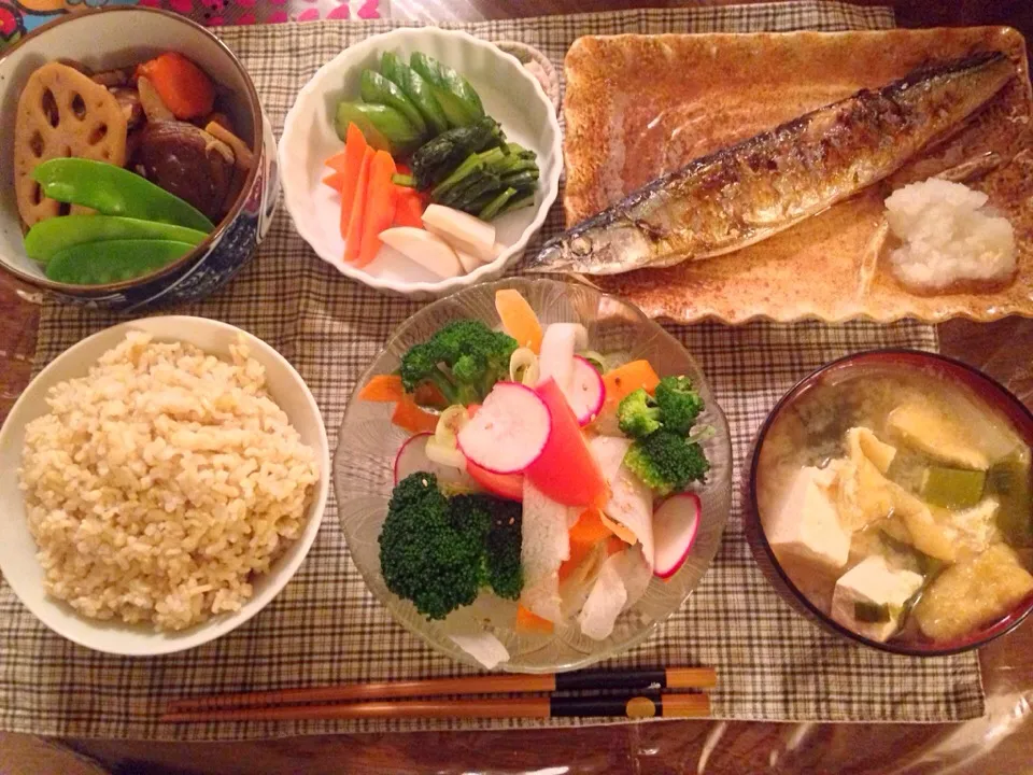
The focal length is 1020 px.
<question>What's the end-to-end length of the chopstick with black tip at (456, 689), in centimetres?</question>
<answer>22</answer>
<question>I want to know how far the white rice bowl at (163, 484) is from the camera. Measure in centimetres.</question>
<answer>38</answer>
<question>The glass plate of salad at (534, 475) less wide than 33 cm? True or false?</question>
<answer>True</answer>
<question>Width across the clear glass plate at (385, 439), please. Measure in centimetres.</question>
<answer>16</answer>
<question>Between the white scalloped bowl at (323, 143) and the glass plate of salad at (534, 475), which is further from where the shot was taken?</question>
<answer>white scalloped bowl</answer>
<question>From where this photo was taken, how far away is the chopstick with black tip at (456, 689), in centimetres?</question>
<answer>41</answer>
